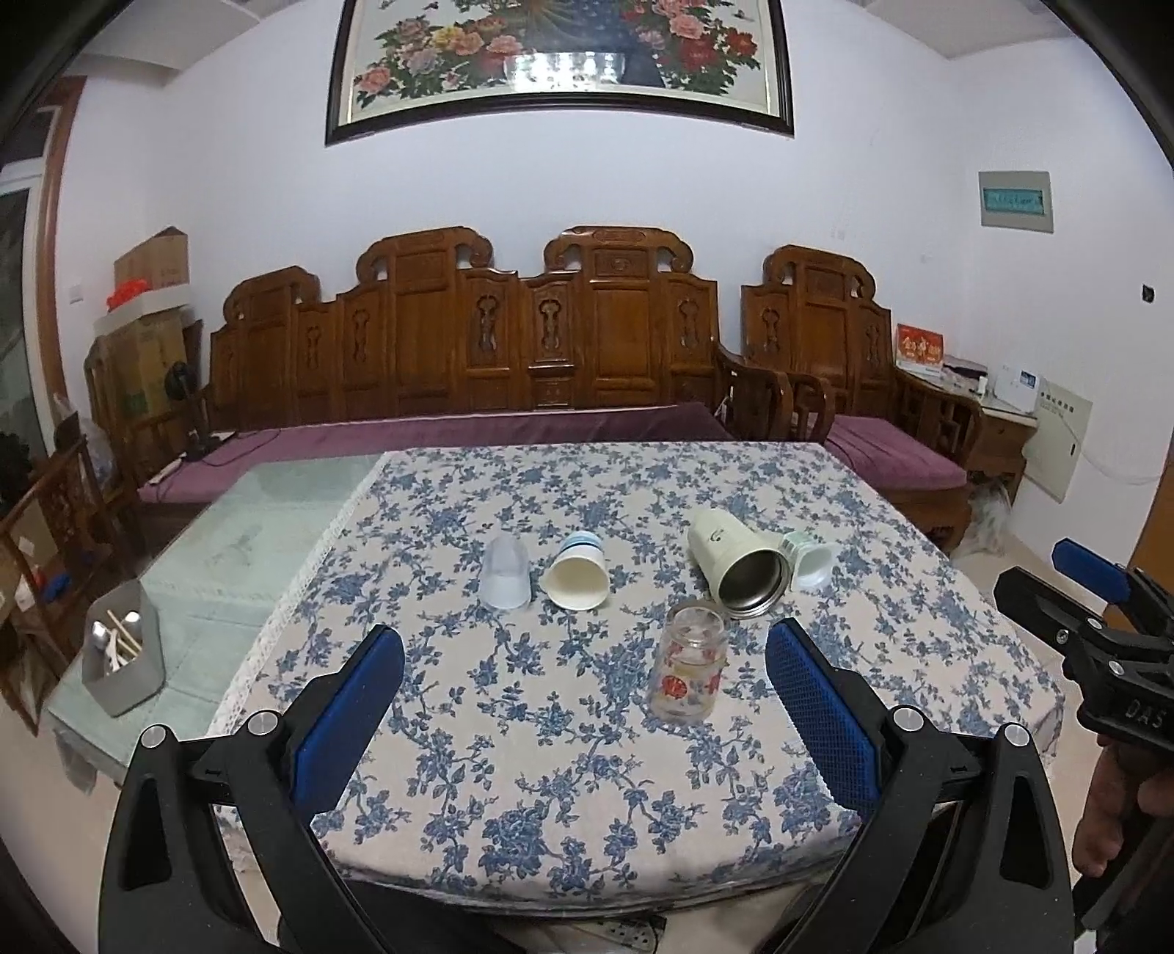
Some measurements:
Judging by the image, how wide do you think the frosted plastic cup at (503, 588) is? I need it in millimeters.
54 mm
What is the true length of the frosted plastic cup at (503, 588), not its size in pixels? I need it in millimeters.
92 mm
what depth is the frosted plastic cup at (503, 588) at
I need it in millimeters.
486 mm
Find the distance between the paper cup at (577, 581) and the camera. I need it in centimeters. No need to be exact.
50 cm
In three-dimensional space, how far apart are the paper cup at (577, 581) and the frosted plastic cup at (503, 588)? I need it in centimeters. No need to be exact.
8 cm
